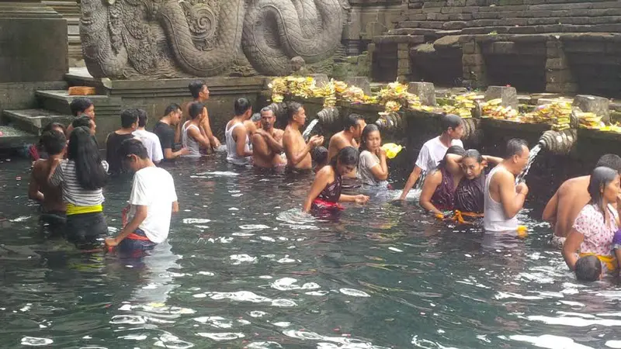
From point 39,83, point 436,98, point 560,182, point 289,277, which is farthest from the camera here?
point 39,83

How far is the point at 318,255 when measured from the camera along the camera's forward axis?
835 centimetres

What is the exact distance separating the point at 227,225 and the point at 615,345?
483 centimetres

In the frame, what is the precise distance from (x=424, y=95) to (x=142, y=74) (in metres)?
5.71

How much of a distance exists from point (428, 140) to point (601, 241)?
4.32 metres

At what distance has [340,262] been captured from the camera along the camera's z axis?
26.6 feet

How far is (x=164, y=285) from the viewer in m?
7.40

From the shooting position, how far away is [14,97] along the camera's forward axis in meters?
16.3

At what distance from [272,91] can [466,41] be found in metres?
3.77

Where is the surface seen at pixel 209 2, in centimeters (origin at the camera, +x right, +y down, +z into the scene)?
(-187, -320, 1628)

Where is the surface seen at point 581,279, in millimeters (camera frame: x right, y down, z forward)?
(2247, 871, 7234)

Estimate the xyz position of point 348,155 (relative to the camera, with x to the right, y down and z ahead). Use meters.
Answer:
(0.41, -0.20, 9.24)

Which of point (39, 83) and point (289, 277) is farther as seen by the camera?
point (39, 83)

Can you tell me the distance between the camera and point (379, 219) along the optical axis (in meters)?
9.90

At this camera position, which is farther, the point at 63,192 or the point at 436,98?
the point at 436,98

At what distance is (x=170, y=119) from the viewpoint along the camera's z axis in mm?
13445

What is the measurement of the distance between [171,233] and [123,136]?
106 inches

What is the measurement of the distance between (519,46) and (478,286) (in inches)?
286

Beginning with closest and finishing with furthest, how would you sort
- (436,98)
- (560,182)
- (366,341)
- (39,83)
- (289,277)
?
1. (366,341)
2. (289,277)
3. (560,182)
4. (436,98)
5. (39,83)

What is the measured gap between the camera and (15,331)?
250 inches

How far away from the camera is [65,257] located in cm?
823

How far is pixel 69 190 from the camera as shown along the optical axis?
8414 millimetres
